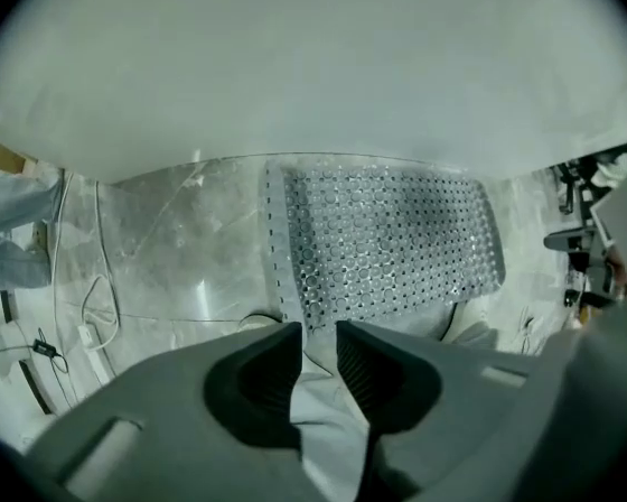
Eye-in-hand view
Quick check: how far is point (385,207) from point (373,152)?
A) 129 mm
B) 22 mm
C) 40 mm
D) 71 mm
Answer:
A) 129 mm
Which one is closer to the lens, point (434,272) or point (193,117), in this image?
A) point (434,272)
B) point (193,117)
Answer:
B) point (193,117)
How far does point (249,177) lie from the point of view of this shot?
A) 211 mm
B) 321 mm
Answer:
B) 321 mm
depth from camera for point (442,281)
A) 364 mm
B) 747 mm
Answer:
A) 364 mm
